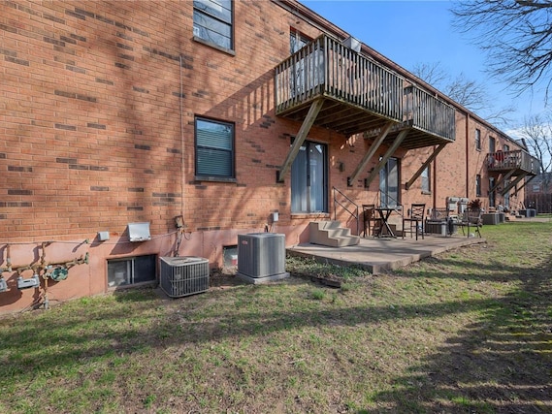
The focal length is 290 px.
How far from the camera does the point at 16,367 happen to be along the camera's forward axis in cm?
262

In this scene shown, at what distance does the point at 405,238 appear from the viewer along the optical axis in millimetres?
9398

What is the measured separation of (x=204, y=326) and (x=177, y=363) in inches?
31.1

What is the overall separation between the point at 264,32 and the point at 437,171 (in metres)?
11.3

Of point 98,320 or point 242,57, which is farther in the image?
point 242,57

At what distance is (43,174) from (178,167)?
2.17 meters

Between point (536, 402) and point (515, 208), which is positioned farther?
point (515, 208)

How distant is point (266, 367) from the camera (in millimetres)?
2675

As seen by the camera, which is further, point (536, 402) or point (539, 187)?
point (539, 187)

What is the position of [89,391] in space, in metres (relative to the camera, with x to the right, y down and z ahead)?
(-1.52, 1.50, 2.29)

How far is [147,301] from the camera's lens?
4.45 m

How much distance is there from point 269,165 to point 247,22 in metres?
3.51

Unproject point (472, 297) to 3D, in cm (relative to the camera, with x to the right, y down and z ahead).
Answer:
(321, 147, 472)

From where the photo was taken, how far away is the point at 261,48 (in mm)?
7243

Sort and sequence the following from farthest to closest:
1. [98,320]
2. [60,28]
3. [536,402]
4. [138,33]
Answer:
[138,33] → [60,28] → [98,320] → [536,402]

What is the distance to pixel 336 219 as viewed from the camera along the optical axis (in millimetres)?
9039

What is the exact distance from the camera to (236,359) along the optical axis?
2794 millimetres

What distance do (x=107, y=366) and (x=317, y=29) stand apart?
9711mm

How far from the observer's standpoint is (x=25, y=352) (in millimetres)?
2895

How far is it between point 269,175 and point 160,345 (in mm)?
4957

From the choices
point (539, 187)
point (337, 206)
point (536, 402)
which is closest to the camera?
point (536, 402)

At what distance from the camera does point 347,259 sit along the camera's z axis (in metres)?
6.00

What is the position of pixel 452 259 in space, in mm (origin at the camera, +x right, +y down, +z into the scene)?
(4315, 1280, 7067)
